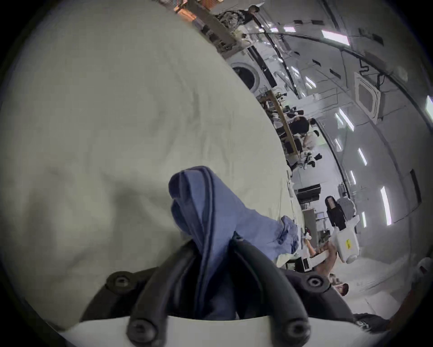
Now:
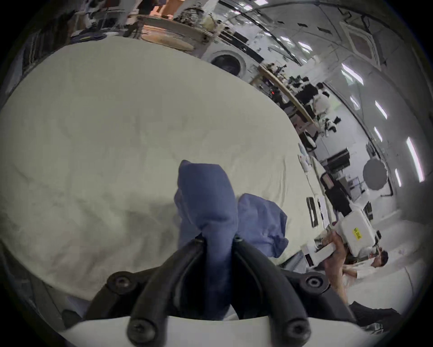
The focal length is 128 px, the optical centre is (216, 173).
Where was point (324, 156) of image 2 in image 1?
[297, 186]
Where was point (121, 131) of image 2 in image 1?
[180, 104]
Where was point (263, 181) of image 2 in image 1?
[269, 196]
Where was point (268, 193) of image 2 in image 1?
[271, 207]
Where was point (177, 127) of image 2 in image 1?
[224, 126]
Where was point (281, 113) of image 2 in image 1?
[277, 139]
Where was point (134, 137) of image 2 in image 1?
[192, 118]
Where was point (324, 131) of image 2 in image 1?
[303, 163]
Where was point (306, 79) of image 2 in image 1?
[301, 112]
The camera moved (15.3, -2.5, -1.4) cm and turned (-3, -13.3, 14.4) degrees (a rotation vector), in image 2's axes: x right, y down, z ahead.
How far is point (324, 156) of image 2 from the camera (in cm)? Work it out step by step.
Same point in image 1: (297, 186)
Lens distortion: too large to triangulate
Depth by eye ≈ 362.7 cm
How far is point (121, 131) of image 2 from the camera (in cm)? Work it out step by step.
Same point in image 1: (180, 104)
Lens distortion: too large to triangulate
Depth by eye ≈ 21.2 cm
